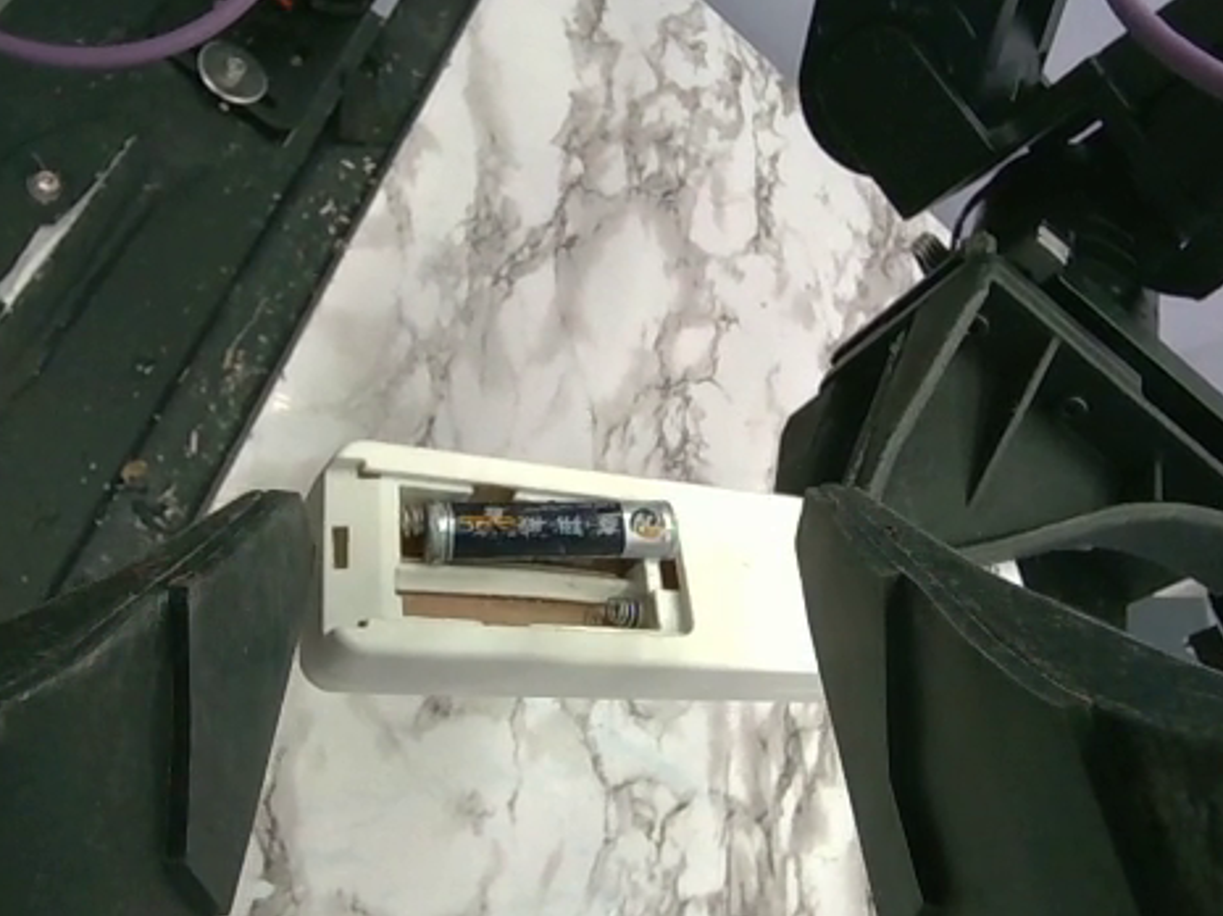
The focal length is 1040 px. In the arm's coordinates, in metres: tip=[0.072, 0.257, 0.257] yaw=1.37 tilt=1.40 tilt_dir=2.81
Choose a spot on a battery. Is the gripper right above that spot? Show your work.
Battery: pixel (461, 530)
Where the gripper would land: (476, 550)
Offset right in the image ≈ -0.003 m
Offset up in the image ≈ 0.003 m
Image right, in the arm's axes = (cos(yaw), sin(yaw)) = (cos(1.37), sin(1.37)) = (0.199, 0.980)
Image up, in the arm's axes = (-sin(yaw), cos(yaw)) = (-0.980, 0.199)
Move = offset right × image right + offset up × image up = -0.003 × (0.199, 0.980) + 0.003 × (-0.980, 0.199) = (-0.004, -0.002) m
New position = tip + move = (0.072, 0.257) + (-0.004, -0.002) = (0.068, 0.255) m
Distance to move = √((-0.004)² + (-0.002)²) = 0.004 m
Lined up (within 0.02 m)? 0.004 < 0.02, so yes
